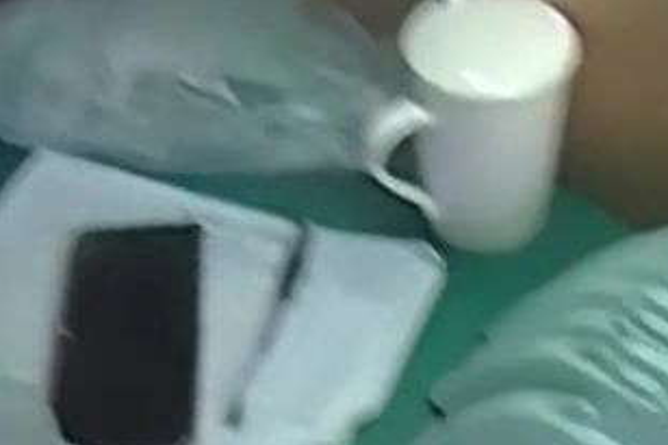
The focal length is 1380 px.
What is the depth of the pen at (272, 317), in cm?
73.3
